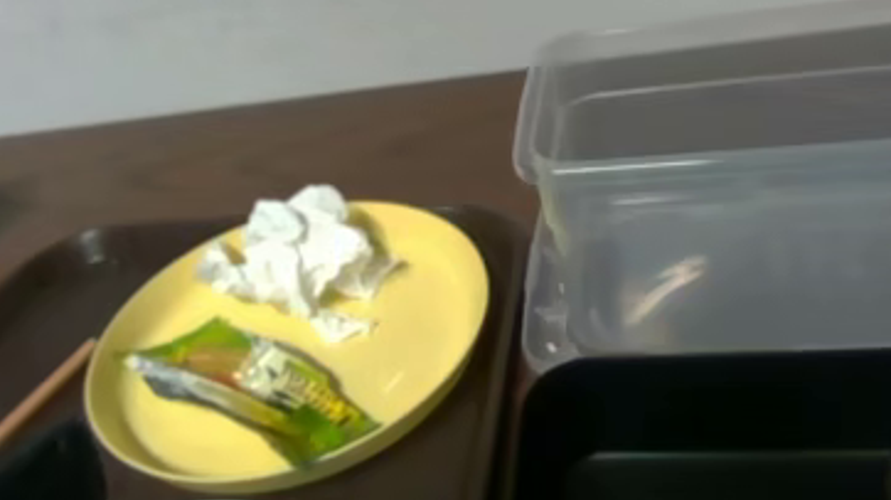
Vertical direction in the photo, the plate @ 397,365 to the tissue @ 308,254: up.
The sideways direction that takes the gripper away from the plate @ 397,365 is right.
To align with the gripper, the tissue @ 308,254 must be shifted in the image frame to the right.
